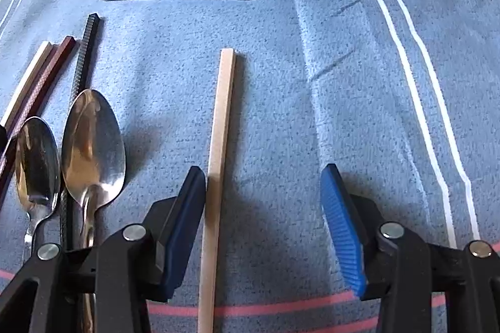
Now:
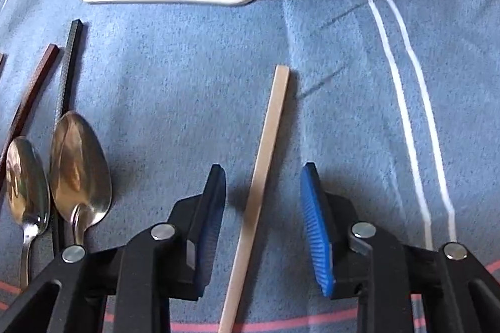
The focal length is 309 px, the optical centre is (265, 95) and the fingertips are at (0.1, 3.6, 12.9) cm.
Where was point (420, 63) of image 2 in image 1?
[425, 46]
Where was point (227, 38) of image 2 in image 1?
[242, 27]
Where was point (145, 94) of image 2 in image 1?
[162, 78]
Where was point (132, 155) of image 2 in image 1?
[147, 135]
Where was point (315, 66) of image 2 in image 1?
[327, 49]
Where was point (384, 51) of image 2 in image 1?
[391, 36]
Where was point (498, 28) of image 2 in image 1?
[497, 17]
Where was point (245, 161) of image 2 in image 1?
[261, 137]
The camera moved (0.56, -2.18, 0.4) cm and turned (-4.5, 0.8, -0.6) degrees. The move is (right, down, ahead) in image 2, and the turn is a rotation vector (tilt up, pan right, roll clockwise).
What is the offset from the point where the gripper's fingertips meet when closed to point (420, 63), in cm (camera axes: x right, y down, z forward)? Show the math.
Same point in image 1: (425, 46)
Lens distortion: too large to triangulate
Depth: about 15.3 cm
Right of the camera: about 8.5 cm
Down from the camera: about -1.8 cm
From the fingertips = (right, down, depth) - fingertips = (8.5, -1.8, 15.3) - (0.1, 3.6, 12.9) = (8.4, -5.4, 2.4) cm
Between the fingers? no
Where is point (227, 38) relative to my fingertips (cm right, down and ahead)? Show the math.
Same point in image 1: (242, 27)
Lens distortion: small
Corrected for the turn = (242, 27) rotated by (4.5, -0.8, 0.6) degrees = (238, 1)
Parallax in y = 1 - 38 = -37 px
Pixels from centre = 1 - 95 = -94 px
Depth = (focal length * move down - pixels from centre * move ahead) / parallax = (309 * (-2.18) - (-94) * 0.4) / (-37) = (-673.62 - (-37.6)) / (-37) = -636.02 / (-37) = 17.2 cm
Right of the camera = (x - centre x) * depth / focal length = (227 - 265) * 17.2 / 309 = -2.1 cm
Down from the camera = (y - centre y) * depth / focal length = (38 - 95) * 17.2 / 309 = -3.2 cm
From the fingertips = (right, down, depth) - fingertips = (-2.1, -3.2, 17.2) - (0.1, 3.6, 12.9) = (-2.2, -6.8, 4.3) cm
Between the fingers? no
